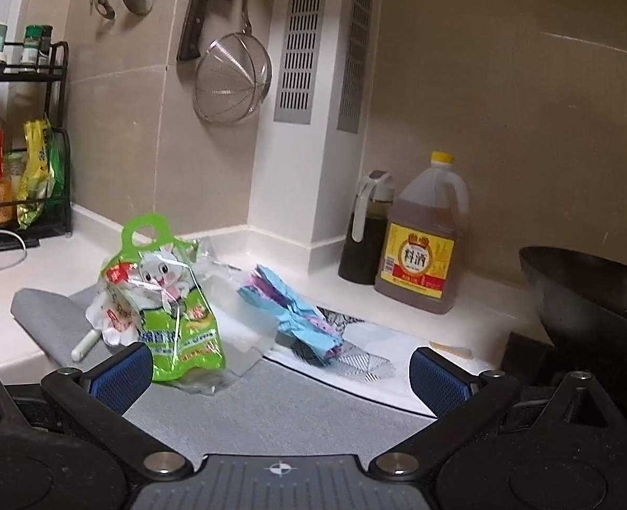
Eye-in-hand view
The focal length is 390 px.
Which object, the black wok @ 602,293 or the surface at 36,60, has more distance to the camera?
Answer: The surface at 36,60 is the farther one.
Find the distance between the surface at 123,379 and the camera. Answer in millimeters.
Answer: It's roughly 105 millimeters from the lens.
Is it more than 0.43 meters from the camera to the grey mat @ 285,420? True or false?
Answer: false
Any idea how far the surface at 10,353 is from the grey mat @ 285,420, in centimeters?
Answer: The distance is about 30.9 centimeters.
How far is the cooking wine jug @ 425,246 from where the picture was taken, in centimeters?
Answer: The cooking wine jug @ 425,246 sits about 61.4 centimeters away.
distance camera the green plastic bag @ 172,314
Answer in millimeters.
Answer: I'd say 363 millimeters.
